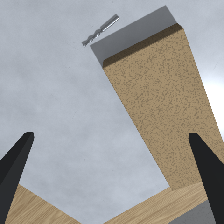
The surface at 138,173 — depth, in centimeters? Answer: Roughly 40.5 cm.
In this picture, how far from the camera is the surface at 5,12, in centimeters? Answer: 27.4 cm.
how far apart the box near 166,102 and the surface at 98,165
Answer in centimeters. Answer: Approximately 17.2 cm.
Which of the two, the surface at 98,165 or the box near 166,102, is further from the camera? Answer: The surface at 98,165 is deeper.
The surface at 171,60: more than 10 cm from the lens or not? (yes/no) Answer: yes
